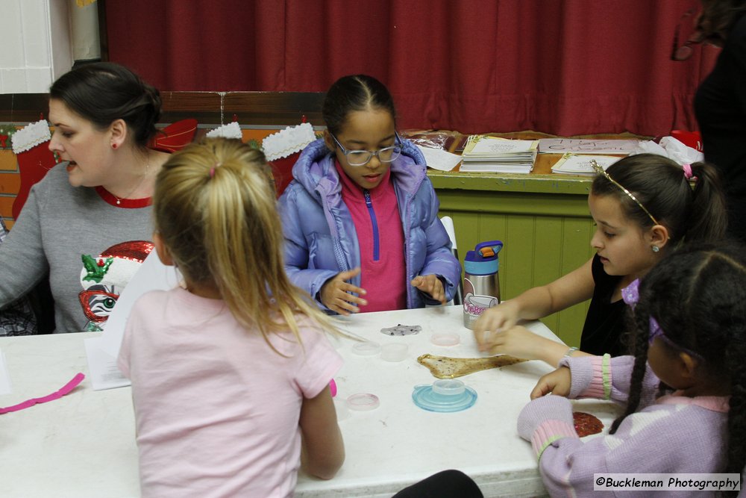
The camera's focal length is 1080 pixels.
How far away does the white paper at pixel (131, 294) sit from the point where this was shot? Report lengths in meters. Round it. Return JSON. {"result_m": 2.1}
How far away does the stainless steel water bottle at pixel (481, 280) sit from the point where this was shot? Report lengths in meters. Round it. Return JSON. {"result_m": 2.4}
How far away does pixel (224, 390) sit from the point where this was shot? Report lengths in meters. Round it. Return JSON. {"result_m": 1.8}
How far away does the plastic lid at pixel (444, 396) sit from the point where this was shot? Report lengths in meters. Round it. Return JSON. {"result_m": 2.0}
